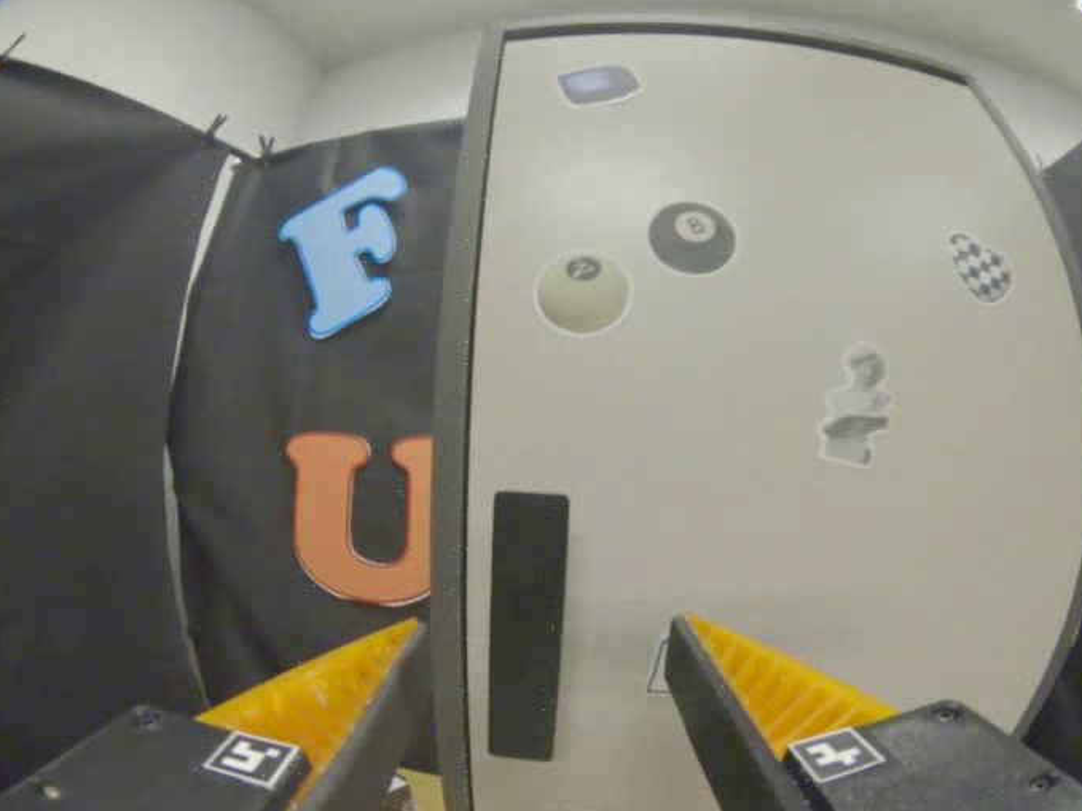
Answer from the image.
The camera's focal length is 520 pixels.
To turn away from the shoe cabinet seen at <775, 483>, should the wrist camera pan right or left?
left
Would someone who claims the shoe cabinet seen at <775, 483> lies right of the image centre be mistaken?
no
